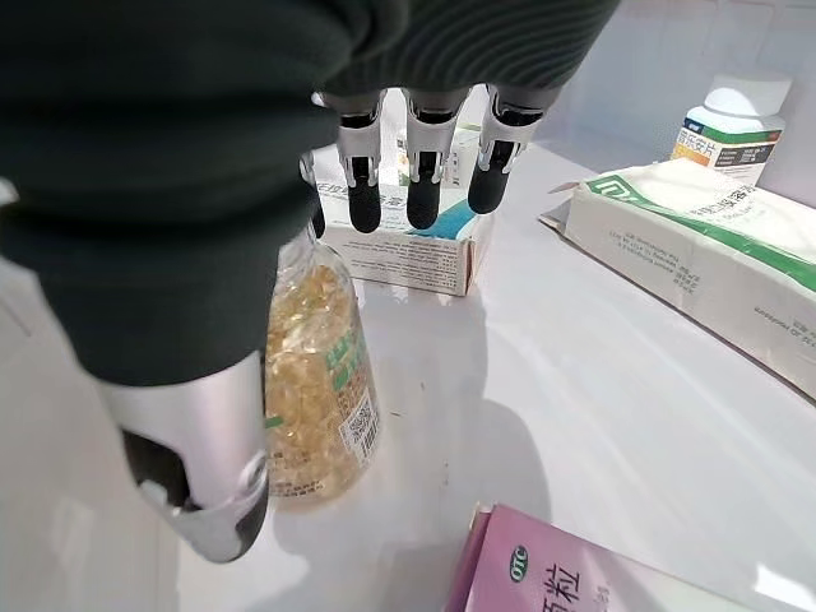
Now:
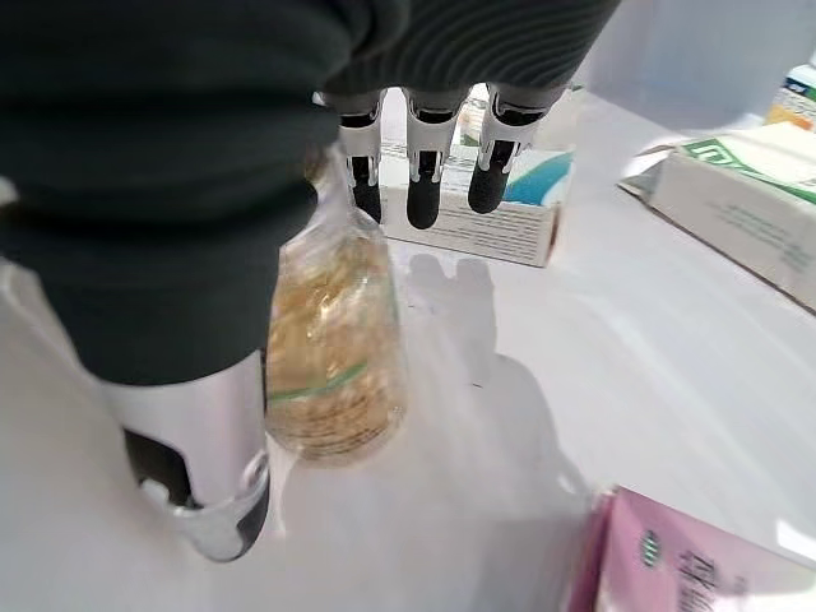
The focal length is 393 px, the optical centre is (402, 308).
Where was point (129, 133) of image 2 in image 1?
on the gripper
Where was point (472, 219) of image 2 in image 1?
[397, 253]
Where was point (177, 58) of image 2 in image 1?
on the gripper
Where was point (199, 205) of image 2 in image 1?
on the gripper
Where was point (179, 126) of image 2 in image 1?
on the gripper
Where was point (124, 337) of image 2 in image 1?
on the gripper
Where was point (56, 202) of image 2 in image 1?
on the gripper
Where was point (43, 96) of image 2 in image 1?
on the gripper
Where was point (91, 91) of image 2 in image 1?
on the gripper
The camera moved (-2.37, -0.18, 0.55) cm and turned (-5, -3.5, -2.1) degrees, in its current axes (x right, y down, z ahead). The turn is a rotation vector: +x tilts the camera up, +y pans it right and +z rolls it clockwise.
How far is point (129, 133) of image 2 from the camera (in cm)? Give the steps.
Same point in image 1: it moves with the camera, so can't triangulate
Depth ≈ 4.0 cm
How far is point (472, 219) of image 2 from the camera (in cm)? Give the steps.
Same point in image 1: (397, 253)
Lens distortion: small
With the camera's turn undone = (397, 253) rotated by (5, 3.5, 2.1) degrees = (424, 218)
Disparity in x = 424 − 472 = -48 px
Pixels from centre = 424 − 402 = 22 px
Depth = (focal length × move right − pixels from centre × move ahead) / disparity = (393 × (-2.37) − 22 × 0.55) / (-48) = (-931.41 − 12.1) / (-48) = -943.51 / (-48) = 19.7 cm
